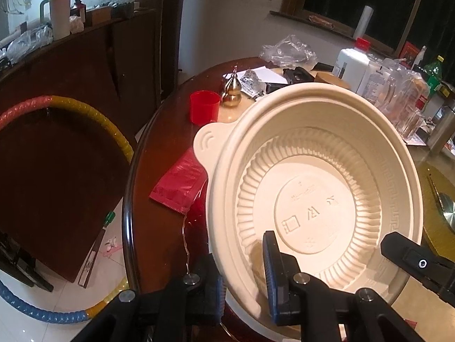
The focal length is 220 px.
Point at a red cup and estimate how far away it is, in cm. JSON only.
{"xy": [204, 106], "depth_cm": 33.1}
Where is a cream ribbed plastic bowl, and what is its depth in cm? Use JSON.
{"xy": [318, 190], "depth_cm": 14.5}
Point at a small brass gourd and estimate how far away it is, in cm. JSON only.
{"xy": [233, 93], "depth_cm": 39.0}
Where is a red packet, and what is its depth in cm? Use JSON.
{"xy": [177, 182], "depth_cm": 25.6}
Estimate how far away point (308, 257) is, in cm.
13.1
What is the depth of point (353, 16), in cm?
106.4
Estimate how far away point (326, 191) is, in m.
0.15
